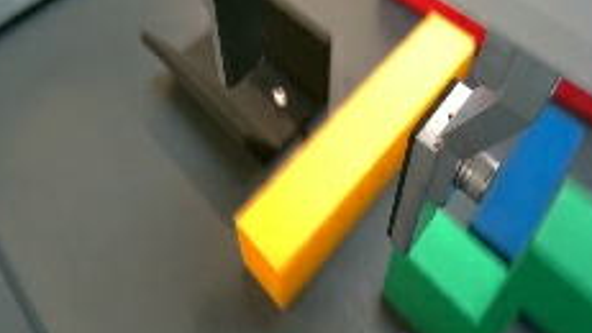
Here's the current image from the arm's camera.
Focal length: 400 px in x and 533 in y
(1) Judging by the image, how wide do you think the yellow bar is?
Solution: Width-wise, the yellow bar comes in at 55 mm.
(2) From end to end, how long is the yellow bar?
Solution: The longest measurement of the yellow bar is around 203 mm.
